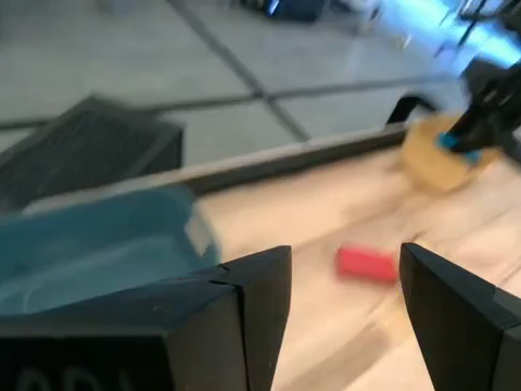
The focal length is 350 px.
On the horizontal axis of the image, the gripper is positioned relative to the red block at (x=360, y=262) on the left.
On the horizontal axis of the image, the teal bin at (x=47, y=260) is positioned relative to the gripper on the left.
